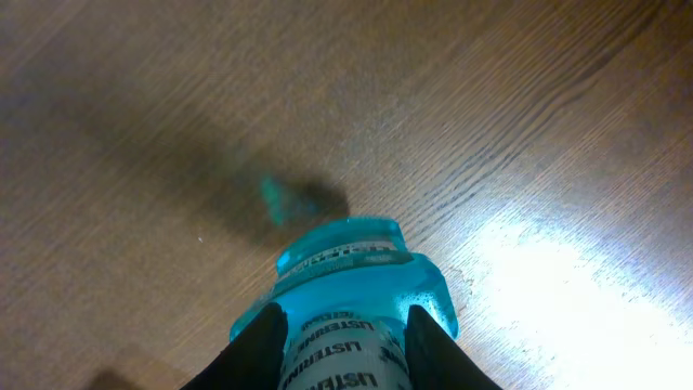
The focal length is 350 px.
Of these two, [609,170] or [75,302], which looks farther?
[609,170]

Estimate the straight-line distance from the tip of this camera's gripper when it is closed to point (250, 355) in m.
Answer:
0.03

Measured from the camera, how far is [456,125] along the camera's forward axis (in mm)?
260

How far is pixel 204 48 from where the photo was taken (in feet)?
0.78

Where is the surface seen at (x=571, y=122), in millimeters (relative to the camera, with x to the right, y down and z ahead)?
(175, -55, 268)

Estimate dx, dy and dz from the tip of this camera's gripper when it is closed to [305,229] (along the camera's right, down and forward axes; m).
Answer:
(-0.027, -0.009, 0.163)

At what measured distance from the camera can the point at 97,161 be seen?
23.9 cm

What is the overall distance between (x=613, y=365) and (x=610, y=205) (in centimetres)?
14.0

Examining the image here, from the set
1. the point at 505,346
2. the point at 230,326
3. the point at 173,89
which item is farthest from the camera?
the point at 505,346

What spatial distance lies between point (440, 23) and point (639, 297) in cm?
27.9

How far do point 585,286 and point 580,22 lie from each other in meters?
0.21

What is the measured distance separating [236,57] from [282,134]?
2.36 inches

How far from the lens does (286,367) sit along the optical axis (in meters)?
0.09

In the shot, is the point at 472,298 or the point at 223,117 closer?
the point at 223,117

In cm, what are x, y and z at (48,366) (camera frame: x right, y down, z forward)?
(-21.5, 12.6, 25.4)

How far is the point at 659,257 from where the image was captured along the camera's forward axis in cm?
29.0

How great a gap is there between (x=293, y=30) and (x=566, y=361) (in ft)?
1.12

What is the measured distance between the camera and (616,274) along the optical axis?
28.8 cm

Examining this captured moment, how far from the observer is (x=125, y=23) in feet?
0.76

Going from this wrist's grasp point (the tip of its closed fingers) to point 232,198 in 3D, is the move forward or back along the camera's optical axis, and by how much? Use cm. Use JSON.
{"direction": "forward", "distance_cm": 15.6}

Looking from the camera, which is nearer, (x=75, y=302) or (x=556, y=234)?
(x=75, y=302)

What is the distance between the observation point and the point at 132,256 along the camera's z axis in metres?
0.25

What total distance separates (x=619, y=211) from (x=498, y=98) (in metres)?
0.14

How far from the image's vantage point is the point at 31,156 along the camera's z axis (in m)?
0.23

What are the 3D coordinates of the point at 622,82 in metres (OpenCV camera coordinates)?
(0.215, -0.086, 0.268)

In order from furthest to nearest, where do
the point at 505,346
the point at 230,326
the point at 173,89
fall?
the point at 505,346, the point at 230,326, the point at 173,89

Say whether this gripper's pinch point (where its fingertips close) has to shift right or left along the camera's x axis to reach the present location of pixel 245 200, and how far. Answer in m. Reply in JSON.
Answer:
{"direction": "left", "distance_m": 0.070}
